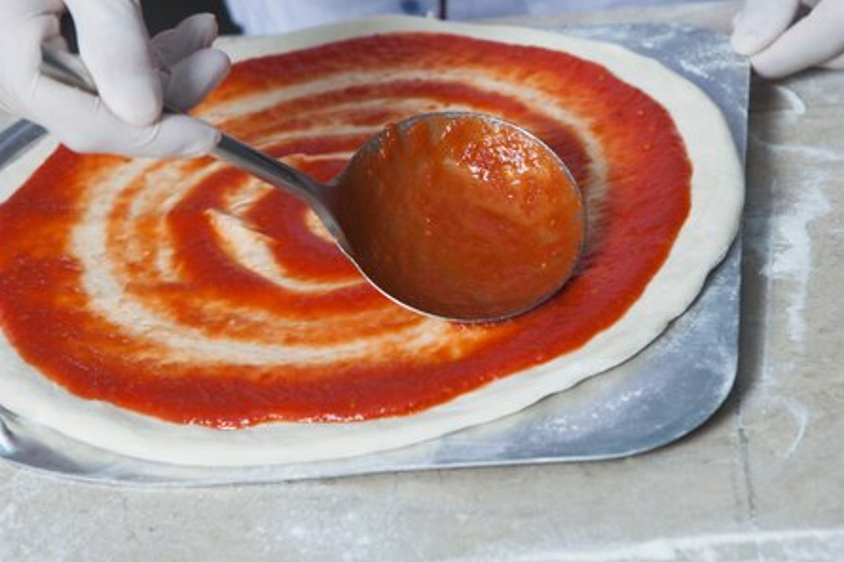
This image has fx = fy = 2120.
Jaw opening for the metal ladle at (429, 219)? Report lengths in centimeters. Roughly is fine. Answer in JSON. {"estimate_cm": 9}
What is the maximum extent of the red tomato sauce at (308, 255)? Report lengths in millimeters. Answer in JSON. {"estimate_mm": 300}
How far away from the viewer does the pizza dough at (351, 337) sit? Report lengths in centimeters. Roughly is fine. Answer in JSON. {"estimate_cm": 86}
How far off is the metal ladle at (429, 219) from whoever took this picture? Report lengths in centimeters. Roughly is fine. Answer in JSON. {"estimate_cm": 90}
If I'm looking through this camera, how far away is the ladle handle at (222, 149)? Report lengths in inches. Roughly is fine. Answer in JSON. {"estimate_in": 33}
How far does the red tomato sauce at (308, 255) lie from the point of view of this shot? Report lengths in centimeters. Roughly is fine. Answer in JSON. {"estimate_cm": 91}
